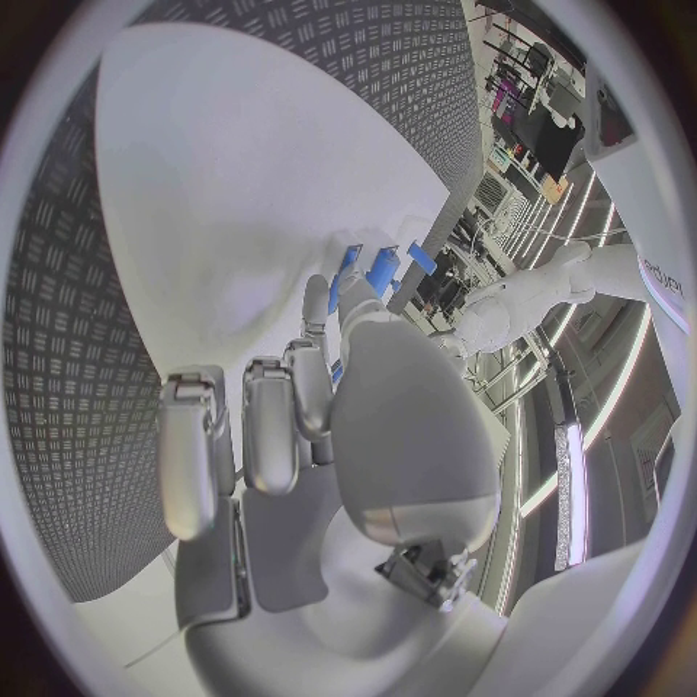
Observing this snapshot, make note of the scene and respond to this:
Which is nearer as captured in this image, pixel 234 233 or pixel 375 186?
pixel 234 233

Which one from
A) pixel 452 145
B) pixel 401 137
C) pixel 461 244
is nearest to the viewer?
pixel 401 137

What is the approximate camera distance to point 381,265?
0.148 meters

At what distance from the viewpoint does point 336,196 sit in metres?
0.098

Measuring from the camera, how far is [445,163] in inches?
7.22

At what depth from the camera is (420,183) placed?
0.165 metres

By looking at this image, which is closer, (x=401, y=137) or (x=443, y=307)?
(x=401, y=137)

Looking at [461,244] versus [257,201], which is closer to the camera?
[257,201]

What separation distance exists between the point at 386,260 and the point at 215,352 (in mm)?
131

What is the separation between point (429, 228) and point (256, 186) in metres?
0.310

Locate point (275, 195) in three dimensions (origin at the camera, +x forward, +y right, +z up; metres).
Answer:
(0.071, -0.028, 0.052)

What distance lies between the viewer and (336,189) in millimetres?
94

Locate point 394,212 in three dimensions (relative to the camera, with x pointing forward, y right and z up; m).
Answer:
(0.162, 0.049, 0.101)

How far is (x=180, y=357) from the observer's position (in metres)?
0.078

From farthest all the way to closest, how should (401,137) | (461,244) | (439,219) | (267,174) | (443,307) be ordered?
(443,307)
(461,244)
(439,219)
(401,137)
(267,174)

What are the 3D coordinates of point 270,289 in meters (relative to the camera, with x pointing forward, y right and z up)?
(0.106, -0.041, 0.027)

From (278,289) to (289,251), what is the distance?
0.068ft

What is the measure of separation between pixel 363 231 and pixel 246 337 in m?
0.108

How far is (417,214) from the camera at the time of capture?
0.682 ft

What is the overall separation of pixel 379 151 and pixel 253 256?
0.303 feet

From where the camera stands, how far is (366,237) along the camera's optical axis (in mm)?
152

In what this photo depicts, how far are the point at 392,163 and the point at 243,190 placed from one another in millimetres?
109

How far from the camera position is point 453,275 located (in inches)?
58.25
